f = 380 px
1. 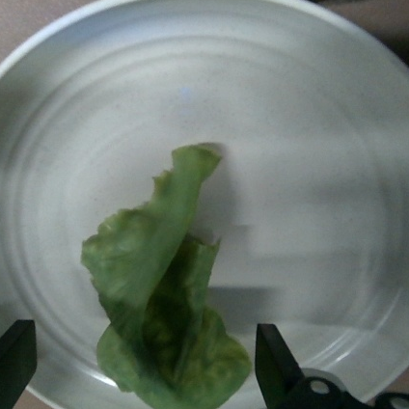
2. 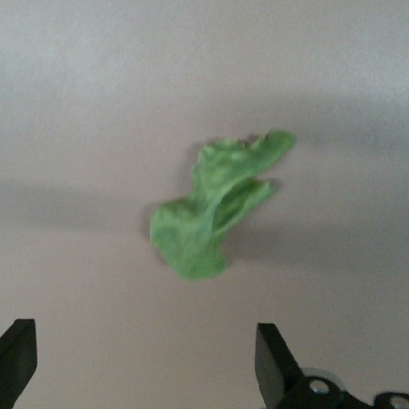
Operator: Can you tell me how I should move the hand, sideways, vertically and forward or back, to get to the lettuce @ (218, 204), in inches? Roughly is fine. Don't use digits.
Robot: right by two inches, then up by two inches, then forward by four inches
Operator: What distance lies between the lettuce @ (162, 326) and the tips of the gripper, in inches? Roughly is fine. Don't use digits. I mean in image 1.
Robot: one inch
